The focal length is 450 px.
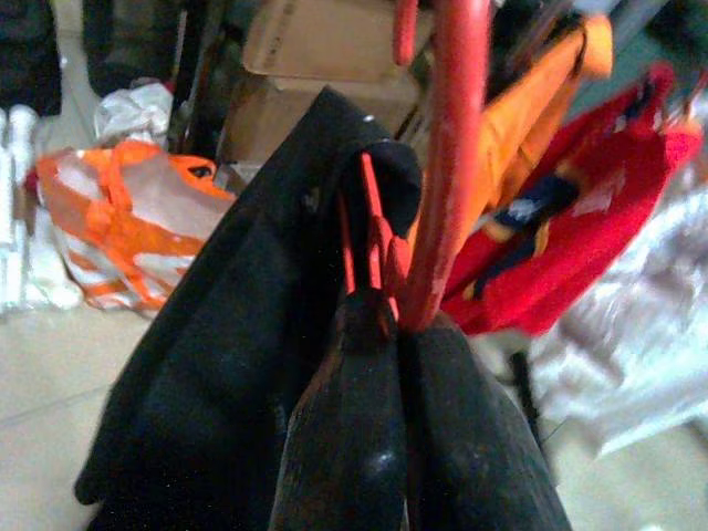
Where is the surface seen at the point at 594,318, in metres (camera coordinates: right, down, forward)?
(0.360, 0.081, 0.678)

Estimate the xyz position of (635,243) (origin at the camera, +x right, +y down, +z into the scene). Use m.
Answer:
(0.410, -0.032, 0.657)

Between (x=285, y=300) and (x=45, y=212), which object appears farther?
(x=45, y=212)

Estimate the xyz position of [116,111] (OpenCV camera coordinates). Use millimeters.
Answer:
(-537, -342, 982)

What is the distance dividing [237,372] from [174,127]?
90.4 centimetres

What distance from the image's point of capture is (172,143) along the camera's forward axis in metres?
0.930

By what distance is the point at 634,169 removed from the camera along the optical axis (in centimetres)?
49.1

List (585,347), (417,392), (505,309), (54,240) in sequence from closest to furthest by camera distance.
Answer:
(417,392), (505,309), (585,347), (54,240)

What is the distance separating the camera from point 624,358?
2.147 feet

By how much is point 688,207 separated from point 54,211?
94.9 centimetres

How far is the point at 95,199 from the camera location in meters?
0.687

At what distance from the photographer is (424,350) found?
2.66 inches

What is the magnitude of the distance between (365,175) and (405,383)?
0.266 feet

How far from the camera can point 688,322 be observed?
603 mm

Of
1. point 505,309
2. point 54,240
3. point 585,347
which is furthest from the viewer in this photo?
point 54,240

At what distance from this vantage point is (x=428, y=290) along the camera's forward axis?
2.65 inches

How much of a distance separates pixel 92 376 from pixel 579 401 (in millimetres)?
849

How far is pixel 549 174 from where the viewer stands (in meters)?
0.646

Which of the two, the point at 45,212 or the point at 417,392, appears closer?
the point at 417,392

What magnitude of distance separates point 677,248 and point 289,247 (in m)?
0.667

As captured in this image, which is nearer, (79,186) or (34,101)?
(79,186)

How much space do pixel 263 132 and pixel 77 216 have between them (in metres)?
0.417

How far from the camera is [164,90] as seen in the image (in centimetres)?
100.1
